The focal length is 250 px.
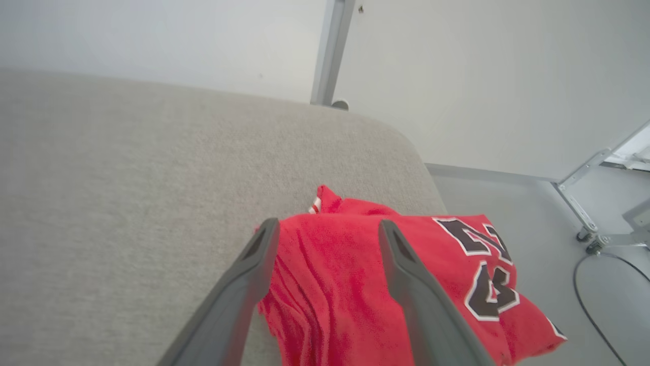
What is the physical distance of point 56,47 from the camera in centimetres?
38.7

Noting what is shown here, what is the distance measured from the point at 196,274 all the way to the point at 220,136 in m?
0.15

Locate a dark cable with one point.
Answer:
(576,288)

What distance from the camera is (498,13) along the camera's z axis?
48.4 cm

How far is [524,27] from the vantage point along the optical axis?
50.7 centimetres

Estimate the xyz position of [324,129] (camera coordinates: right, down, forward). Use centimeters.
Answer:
(0.1, -7.3, 33.9)

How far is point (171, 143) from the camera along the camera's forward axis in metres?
0.25

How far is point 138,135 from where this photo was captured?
0.25 m

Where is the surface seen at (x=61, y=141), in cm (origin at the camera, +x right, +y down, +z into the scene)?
(-24.2, -3.9, 21.9)

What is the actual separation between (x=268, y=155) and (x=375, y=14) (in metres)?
0.38

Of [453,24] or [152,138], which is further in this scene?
[453,24]

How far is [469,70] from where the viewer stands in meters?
0.57

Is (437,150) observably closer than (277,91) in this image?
No

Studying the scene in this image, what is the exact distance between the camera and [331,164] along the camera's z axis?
29.0cm

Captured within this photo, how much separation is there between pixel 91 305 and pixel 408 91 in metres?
0.63

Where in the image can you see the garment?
[457, 275]

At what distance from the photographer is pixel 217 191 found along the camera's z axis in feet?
0.73

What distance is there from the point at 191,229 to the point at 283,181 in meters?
0.09

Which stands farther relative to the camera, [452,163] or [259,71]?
[452,163]
